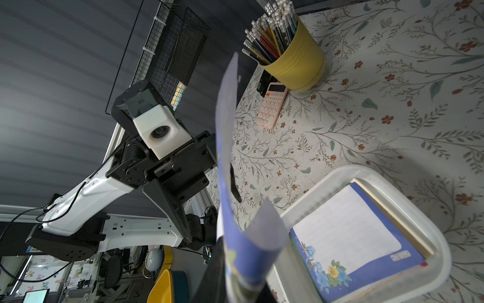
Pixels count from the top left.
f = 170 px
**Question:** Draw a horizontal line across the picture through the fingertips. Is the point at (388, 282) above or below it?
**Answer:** Below

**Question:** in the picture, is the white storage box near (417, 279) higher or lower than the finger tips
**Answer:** Lower

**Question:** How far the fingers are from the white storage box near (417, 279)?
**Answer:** About 309mm

